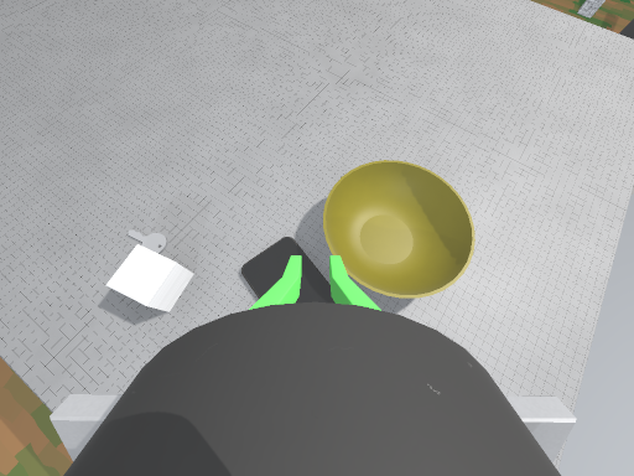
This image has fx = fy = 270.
Operator: Less than 10 centimeters between the lens and the block at (150, 279)?
Robot: No
Operator: How much distance separates the camera from the bowl at (399, 228)? Answer in centimeters. A rough figure will do.
Robot: 33 centimeters
Operator: depth of the key at (150, 241)
Answer in centimeters. A rough figure will do.
Robot: 31 centimeters
Operator: Say the depth of the spot at (442, 45). Answer in centimeters. A rough figure will do.
Robot: 47 centimeters
Operator: In terms of depth, which comes first from the camera: the spot at (581, 455) or the spot at (128, 108)?
Robot: The spot at (128, 108)
Operator: Work out how far the spot at (67, 83) is from the camera's viewpoint. Answer in centimeters. A rough figure will do.
Robot: 41 centimeters
Operator: Next, the distance between the bowl at (399, 228) and the spot at (128, 108). Answer in centimeters. A rough figure will do.
Robot: 42 centimeters
